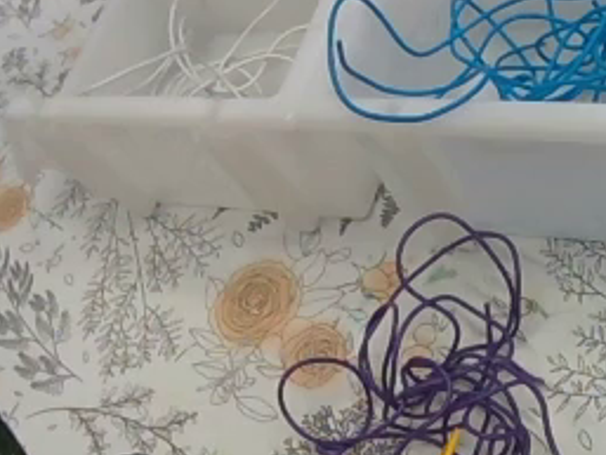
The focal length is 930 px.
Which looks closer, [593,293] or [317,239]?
[593,293]

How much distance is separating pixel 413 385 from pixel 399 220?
88 mm

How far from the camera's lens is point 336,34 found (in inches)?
12.52

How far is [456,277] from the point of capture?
0.346 metres

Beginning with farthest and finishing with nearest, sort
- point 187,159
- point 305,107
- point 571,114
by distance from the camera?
point 187,159 → point 305,107 → point 571,114

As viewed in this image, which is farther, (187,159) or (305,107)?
(187,159)

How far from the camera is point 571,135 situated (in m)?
0.263

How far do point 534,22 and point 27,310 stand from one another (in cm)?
26.1

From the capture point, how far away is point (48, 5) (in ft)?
1.908

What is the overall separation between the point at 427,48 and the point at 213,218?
12.5 centimetres

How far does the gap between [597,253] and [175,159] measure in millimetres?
165

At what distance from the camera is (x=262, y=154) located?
13.29 inches

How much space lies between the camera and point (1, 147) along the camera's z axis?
526mm

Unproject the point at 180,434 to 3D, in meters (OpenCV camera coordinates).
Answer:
(-0.048, 0.082, 0.364)

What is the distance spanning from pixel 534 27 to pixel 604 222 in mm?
103

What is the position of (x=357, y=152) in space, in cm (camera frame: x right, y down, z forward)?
(1.9, -2.5, 31.9)

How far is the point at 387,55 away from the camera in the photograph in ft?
1.096

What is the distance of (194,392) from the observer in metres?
0.372

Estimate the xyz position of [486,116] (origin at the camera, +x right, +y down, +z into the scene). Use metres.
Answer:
(0.055, -0.032, 0.276)

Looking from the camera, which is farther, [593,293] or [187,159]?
[187,159]

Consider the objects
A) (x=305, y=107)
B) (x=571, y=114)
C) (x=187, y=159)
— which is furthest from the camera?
(x=187, y=159)

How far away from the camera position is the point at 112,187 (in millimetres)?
424

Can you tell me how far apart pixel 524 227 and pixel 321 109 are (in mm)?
85
